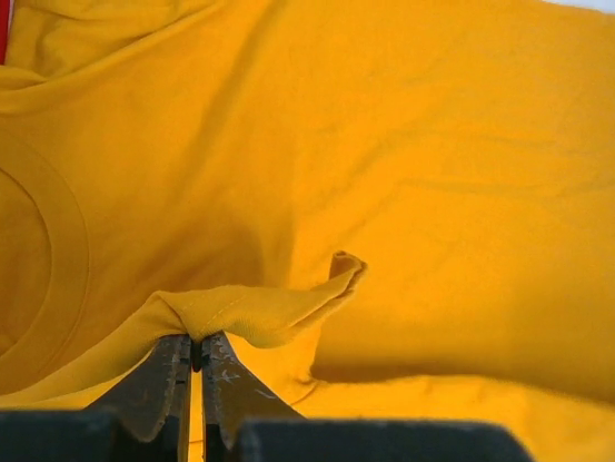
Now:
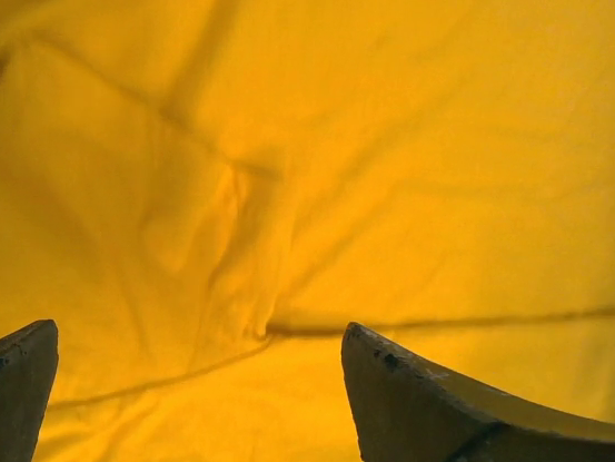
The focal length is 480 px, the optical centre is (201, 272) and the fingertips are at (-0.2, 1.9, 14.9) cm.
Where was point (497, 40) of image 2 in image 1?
[476, 67]
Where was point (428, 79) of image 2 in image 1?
[418, 97]
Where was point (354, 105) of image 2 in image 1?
[356, 117]
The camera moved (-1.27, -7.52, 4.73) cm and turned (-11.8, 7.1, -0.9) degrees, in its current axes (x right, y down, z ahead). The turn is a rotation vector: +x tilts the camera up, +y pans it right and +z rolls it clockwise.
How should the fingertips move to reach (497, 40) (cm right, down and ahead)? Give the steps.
Match in image 1: (476, 67)
Lens distortion: small
Without the rotation = (476, 67) rotated by (11.8, -7.1, 0.9) degrees = (432, -40)
Shift in y = -40 - 40 = -80 px
Pixels from centre = -40 - 272 = -312 px
Depth = (focal length * move down - pixels from centre * move ahead) / shift = (480 * (-7.52) - (-312) * 4.73) / (-80) = (-3609.6 - (-1475.76)) / (-80) = -2133.84 / (-80) = 26.7 cm
Right of the camera ≈ 16.8 cm
Down from the camera ≈ -13.0 cm
From the fingertips = (right, down, depth) - fingertips = (16.8, -13.0, 26.7) - (-0.2, 1.9, 14.9) = (17.0, -14.9, 11.8) cm
Between the fingers? no
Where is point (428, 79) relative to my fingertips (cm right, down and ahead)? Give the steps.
Match in image 1: (418, 97)
Lens distortion: small
Without the rotation = (418, 97) rotated by (11.8, -7.1, 0.9) degrees = (371, -10)
Shift in y = -10 - 79 = -89 px
Pixels from centre = -10 - 272 = -282 px
Depth = (focal length * move down - pixels from centre * move ahead) / shift = (480 * (-7.52) - (-282) * 4.73) / (-89) = (-3609.6 - (-1333.86)) / (-89) = -2275.74 / (-89) = 25.6 cm
Right of the camera ≈ 12.3 cm
Down from the camera ≈ -10.4 cm
From the fingertips = (right, down, depth) - fingertips = (12.3, -10.4, 25.6) - (-0.2, 1.9, 14.9) = (12.5, -12.3, 10.7) cm
Between the fingers? no
